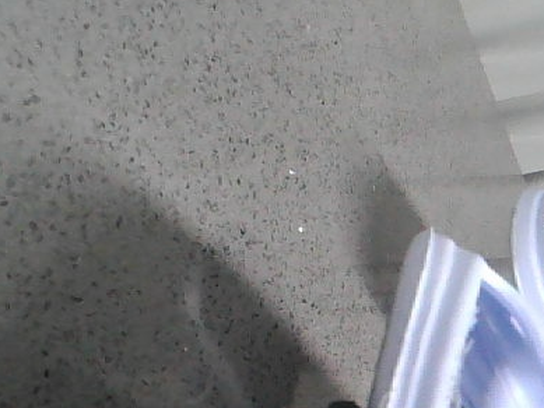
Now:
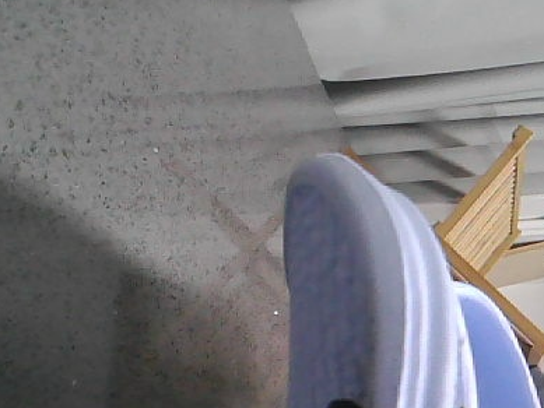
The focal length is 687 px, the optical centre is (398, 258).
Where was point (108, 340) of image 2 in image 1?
out of view
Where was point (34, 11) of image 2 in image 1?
[361, 196]
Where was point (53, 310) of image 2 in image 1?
out of view
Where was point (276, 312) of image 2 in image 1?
out of view
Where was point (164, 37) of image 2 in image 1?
[437, 214]
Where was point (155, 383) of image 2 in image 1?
out of view
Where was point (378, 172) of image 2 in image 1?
out of view
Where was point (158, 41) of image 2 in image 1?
[434, 217]
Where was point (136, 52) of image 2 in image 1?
[419, 226]
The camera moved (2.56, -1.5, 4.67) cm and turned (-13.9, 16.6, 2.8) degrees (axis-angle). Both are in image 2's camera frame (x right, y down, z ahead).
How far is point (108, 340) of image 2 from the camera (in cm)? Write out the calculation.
Same point in image 1: out of view, so can't triangulate
Depth ≈ 36.1 cm
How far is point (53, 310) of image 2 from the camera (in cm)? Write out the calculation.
Same point in image 1: out of view, so can't triangulate
Depth ≈ 31.6 cm
